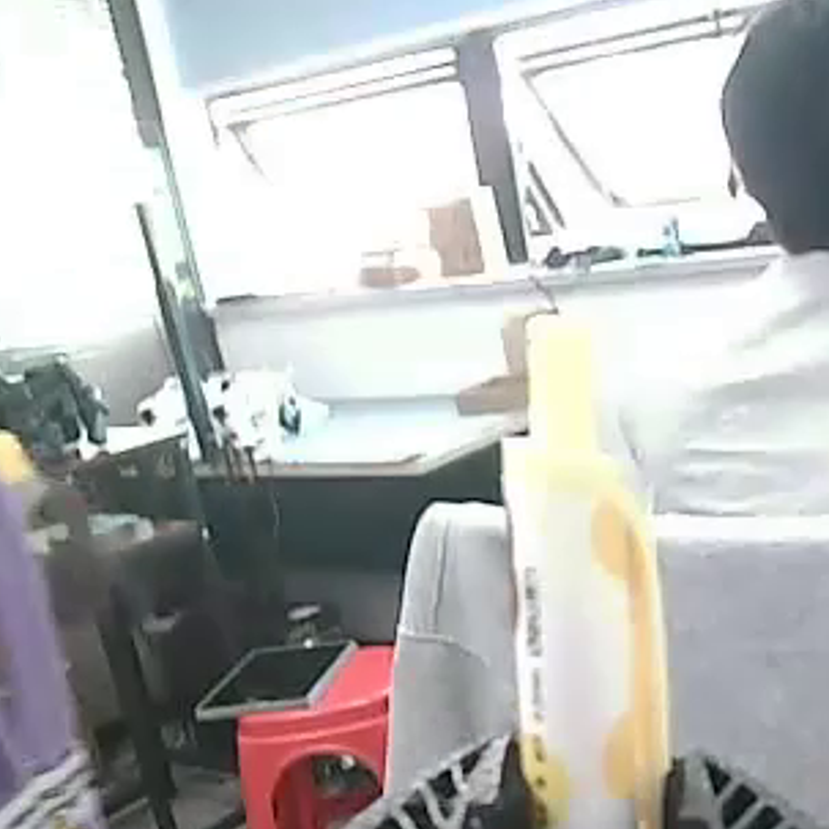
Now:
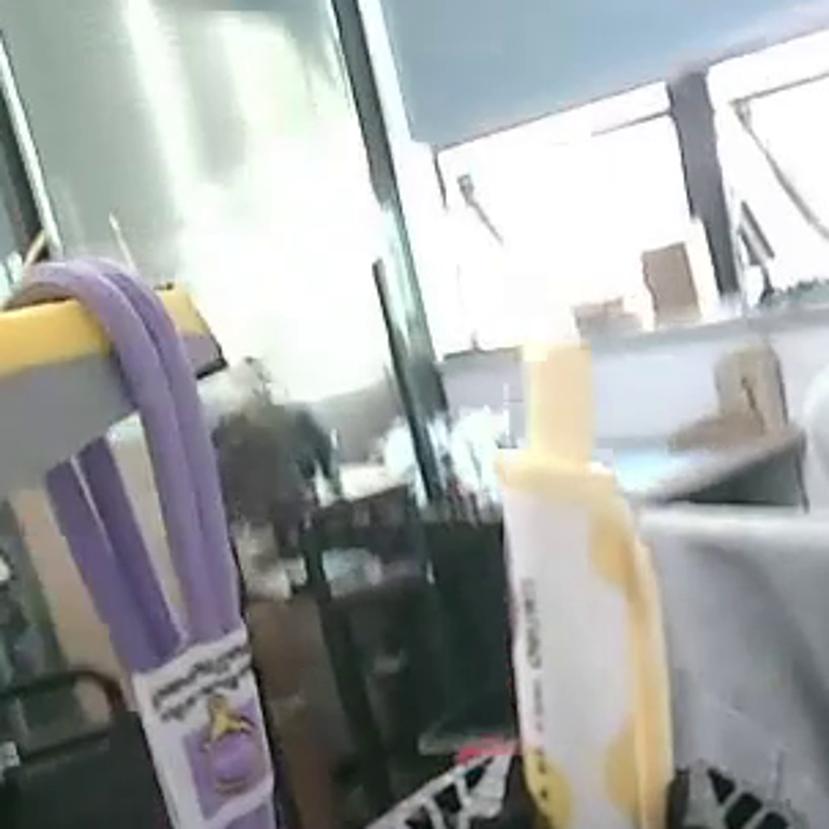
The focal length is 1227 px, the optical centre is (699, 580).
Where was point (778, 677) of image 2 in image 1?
hidden
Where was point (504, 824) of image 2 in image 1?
on the gripper
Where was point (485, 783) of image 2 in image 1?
on the gripper
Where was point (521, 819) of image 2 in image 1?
on the gripper
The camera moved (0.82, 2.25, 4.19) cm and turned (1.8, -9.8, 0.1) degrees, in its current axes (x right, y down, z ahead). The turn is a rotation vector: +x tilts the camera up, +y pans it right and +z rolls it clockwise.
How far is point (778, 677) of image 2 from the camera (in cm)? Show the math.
Same point in image 1: hidden, so can't triangulate
Depth ≈ 81.7 cm
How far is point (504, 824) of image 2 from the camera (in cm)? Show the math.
Same point in image 1: it moves with the camera, so can't triangulate
Depth ≈ 12.2 cm
